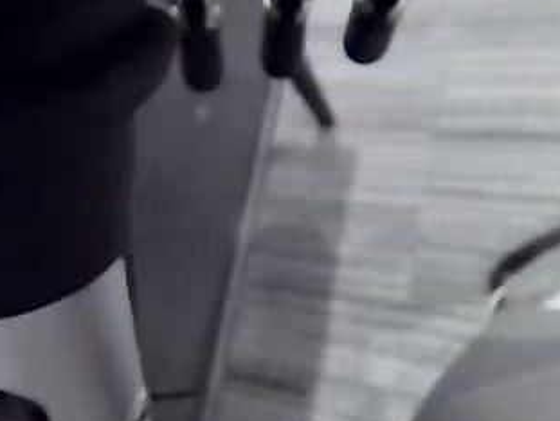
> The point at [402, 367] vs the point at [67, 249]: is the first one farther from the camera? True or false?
true
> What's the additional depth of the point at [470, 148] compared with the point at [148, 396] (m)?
0.219 metres
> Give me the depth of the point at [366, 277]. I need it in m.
0.609 metres
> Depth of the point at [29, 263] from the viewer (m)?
0.065 metres
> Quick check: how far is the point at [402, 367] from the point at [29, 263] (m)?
0.553 metres
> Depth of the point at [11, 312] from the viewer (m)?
0.067 metres
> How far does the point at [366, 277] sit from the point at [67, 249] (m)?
0.560 metres
